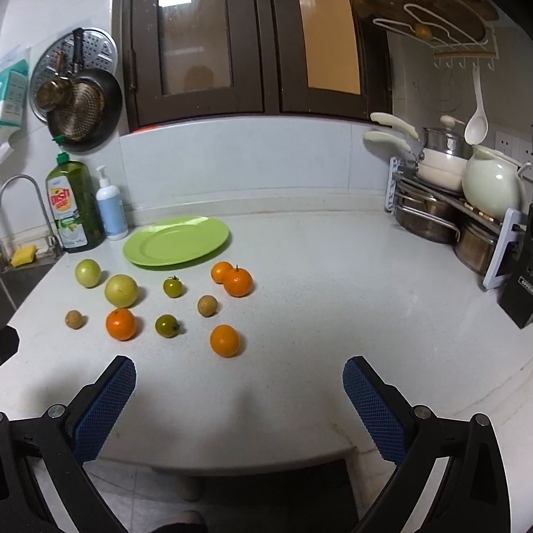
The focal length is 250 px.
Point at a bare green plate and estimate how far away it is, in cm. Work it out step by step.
Position in the image: (176, 242)
Edges: (122, 252), (230, 232)
Apparent span = √((230 - 122)² + (252 - 232)²) = 110 px
Physical span ≈ 22.2 cm
Depth = focal length × physical span / apparent span = 250 × 22.2 / 110 = 50.5 cm
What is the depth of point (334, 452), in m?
0.171
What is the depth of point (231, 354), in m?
0.263
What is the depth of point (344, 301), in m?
0.336
